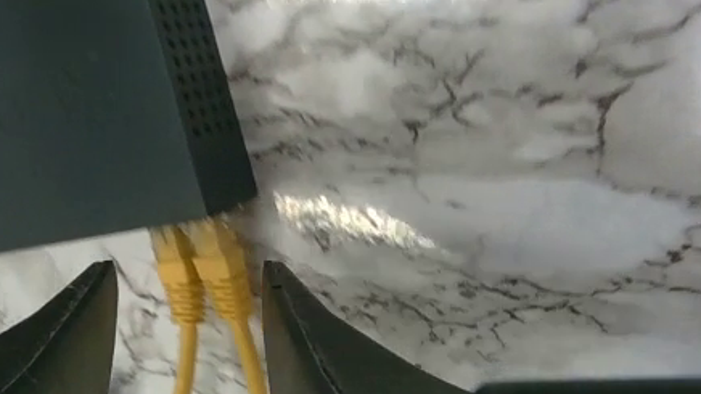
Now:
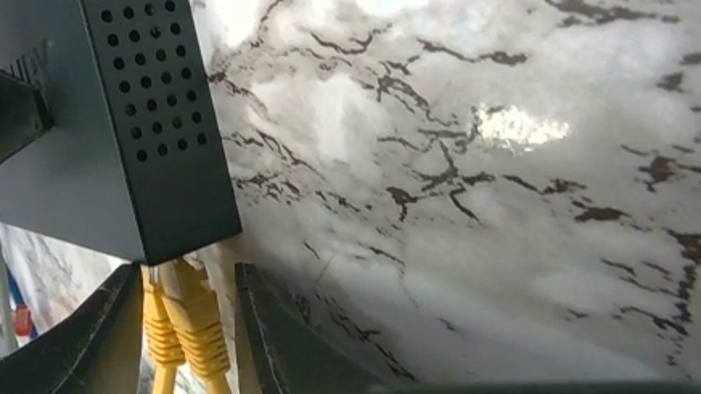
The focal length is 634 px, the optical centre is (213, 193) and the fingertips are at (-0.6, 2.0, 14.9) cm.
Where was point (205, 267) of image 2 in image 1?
[229, 228]
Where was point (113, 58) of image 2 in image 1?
[172, 57]
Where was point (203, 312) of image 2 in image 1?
[234, 263]
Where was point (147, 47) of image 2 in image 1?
[191, 52]
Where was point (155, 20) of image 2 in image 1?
[194, 32]
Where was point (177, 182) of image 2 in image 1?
[217, 154]
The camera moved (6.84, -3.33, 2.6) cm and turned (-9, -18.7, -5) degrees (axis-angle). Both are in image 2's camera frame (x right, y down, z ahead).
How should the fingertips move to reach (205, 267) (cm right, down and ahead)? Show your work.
Same point in image 1: (229, 228)
Lens distortion: small
Without the rotation = (229, 228) rotated by (9, 18.7, 5) degrees = (447, 137)
Parallax in x = 447 - 205 = 242 px
Pixels from centre = 447 - 213 = 234 px
Depth = (focal length * move right - pixels from centre * move ahead) / parallax = (634 * 6.84 - 234 * 2.6) / 242 = (4336.56 - 608.4) / 242 = 3728.16 / 242 = 15.4 cm
Right of the camera = (x - centre x) * depth / focal length = (205 - 213) * 15.4 / 634 = -0.2 cm
Down from the camera = (y - centre y) * depth / focal length = (267 - 193) * 15.4 / 634 = 1.8 cm
From the fingertips = (right, down, depth) - fingertips = (-0.2, 1.8, 15.4) - (-0.6, 2.0, 14.9) = (0.4, -0.2, 0.5) cm
Between the fingers? yes
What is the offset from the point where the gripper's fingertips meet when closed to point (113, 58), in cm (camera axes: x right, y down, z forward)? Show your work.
Same point in image 1: (172, 57)
Lens distortion: small
Without the rotation = (172, 57) rotated by (9, 18.7, 5) degrees = (404, -54)
Parallax in x = 404 - 113 = 291 px
Pixels from centre = 404 - 213 = 191 px
Depth = (focal length * move right - pixels from centre * move ahead) / parallax = (634 * 6.84 - 191 * 2.6) / 291 = (4336.56 - 496.6) / 291 = 3839.96 / 291 = 13.2 cm
Right of the camera = (x - centre x) * depth / focal length = (113 - 213) * 13.2 / 634 = -2.1 cm
Down from the camera = (y - centre y) * depth / focal length = (58 - 193) * 13.2 / 634 = -2.8 cm
From the fingertips = (right, down, depth) - fingertips = (-2.1, -2.8, 13.2) - (-0.6, 2.0, 14.9) = (-1.5, -4.8, -1.7) cm
Between the fingers? no
